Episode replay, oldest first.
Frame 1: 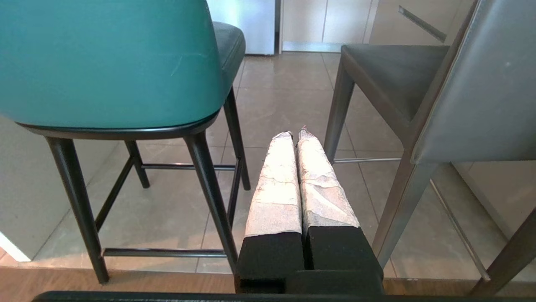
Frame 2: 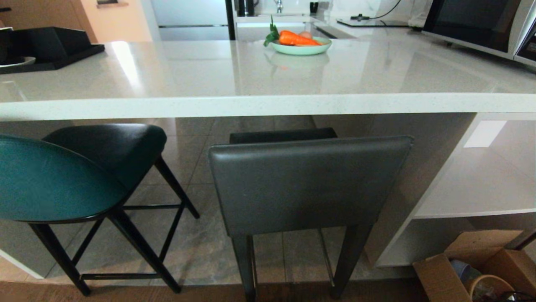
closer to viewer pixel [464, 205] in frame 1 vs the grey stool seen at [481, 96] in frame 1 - The grey stool seen at [481, 96] in frame 1.
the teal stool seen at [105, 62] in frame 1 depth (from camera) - 336 millimetres.
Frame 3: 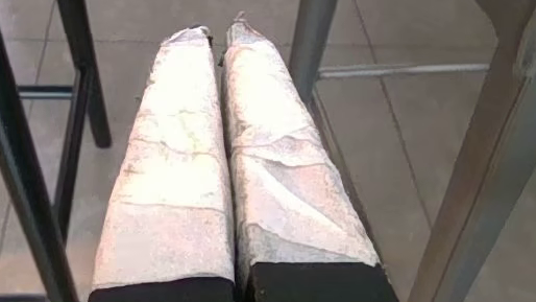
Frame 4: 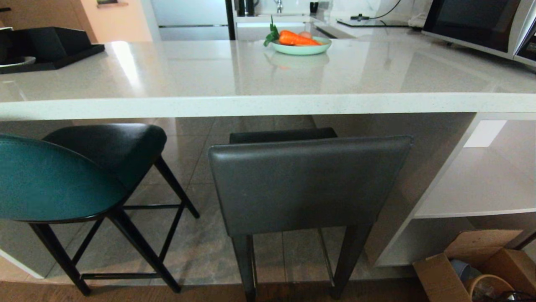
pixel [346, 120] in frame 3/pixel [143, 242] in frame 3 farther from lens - Pixel [346, 120] in frame 3.
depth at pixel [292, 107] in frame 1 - 1582 millimetres.
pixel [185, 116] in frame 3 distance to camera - 106 millimetres.
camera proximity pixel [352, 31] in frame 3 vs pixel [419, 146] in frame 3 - Pixel [419, 146] in frame 3.
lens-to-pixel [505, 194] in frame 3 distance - 519 millimetres.
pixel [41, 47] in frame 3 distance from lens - 1201 millimetres.
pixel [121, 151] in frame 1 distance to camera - 1240 millimetres.
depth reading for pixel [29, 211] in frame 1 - 804 millimetres.
